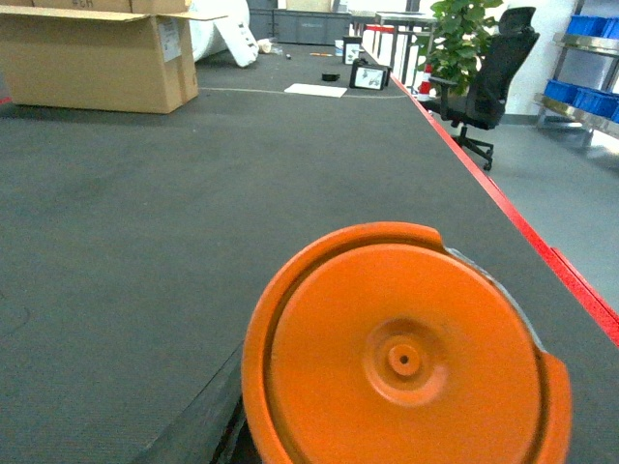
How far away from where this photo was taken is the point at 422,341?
67 millimetres

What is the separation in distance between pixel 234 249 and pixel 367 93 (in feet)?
3.66

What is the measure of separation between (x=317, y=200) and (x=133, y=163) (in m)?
0.40

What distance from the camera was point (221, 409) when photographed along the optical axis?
0.223 feet

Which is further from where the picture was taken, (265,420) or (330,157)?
(330,157)

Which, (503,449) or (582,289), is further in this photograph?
(582,289)

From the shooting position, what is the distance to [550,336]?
1.419 feet

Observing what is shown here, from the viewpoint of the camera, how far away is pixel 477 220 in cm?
66.3

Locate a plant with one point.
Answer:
(459,40)

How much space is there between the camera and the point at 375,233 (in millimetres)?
68

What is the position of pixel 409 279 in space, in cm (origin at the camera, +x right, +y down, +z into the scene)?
(1.6, 0.7, 6.7)

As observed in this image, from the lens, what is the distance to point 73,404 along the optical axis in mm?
336

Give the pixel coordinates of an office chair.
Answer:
(488, 68)

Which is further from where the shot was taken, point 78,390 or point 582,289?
point 582,289

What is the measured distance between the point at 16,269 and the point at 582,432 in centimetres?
63.9

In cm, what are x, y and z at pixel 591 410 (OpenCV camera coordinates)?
(25.4, 15.7, 35.7)

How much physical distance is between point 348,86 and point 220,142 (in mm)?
811

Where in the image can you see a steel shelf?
[581,120]

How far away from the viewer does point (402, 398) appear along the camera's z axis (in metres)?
0.07

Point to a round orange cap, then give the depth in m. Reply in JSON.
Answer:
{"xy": [401, 359], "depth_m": 0.067}

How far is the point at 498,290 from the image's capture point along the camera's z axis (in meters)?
0.07
